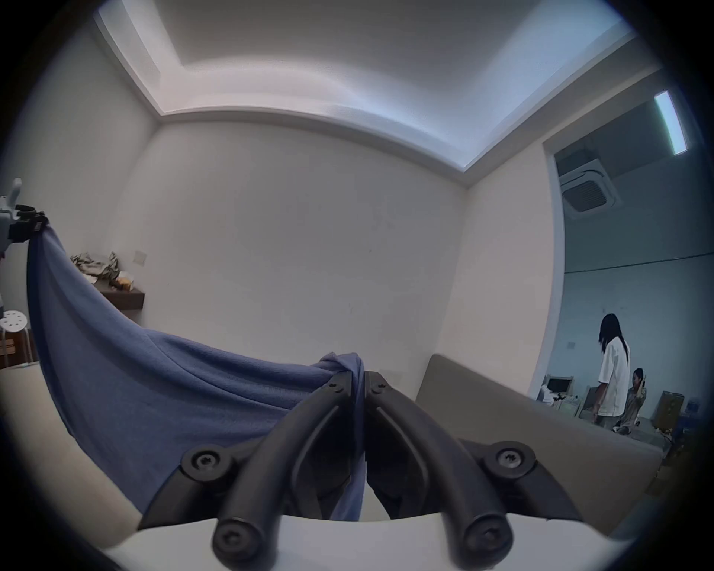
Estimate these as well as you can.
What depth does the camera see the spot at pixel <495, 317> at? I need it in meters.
Roughly 0.968 m from the viewpoint.
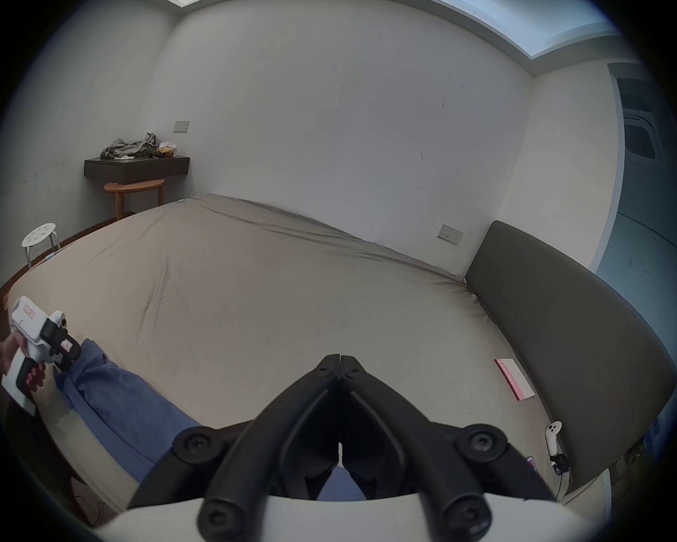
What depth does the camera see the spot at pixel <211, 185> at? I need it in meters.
Roughly 1.272 m from the viewpoint.
